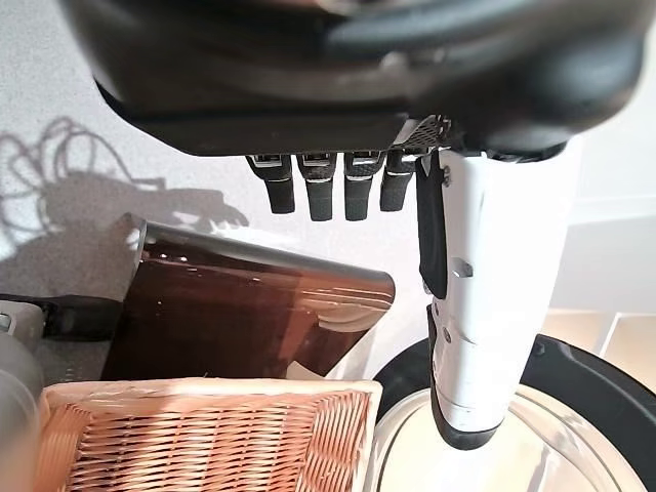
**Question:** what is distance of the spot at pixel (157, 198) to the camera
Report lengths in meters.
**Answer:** 0.458 m

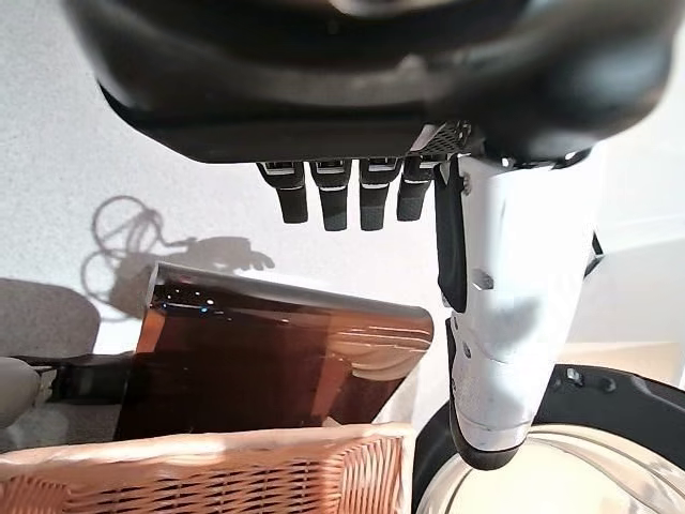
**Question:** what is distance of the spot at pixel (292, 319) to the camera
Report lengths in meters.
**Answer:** 0.263 m

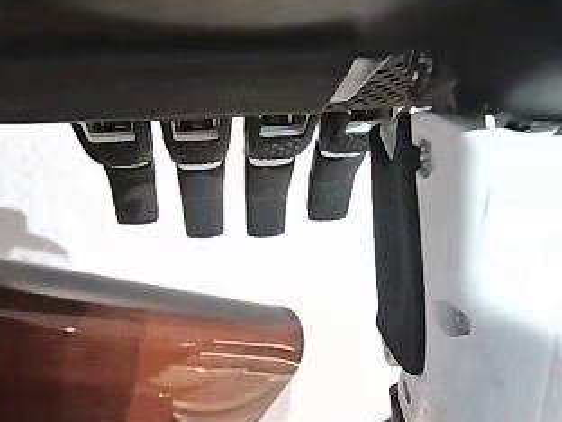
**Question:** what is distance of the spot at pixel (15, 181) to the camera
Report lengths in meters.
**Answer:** 0.490 m

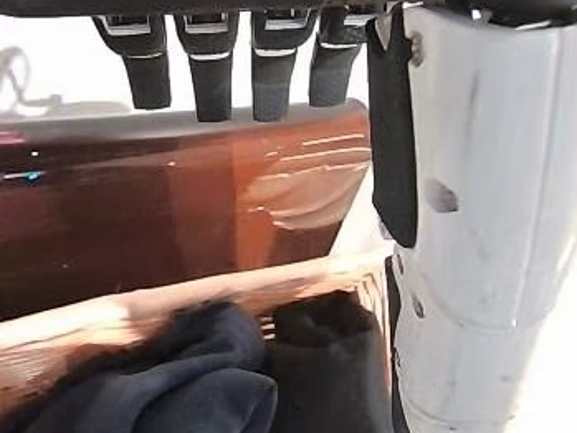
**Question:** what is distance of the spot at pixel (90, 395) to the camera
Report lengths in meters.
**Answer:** 0.210 m

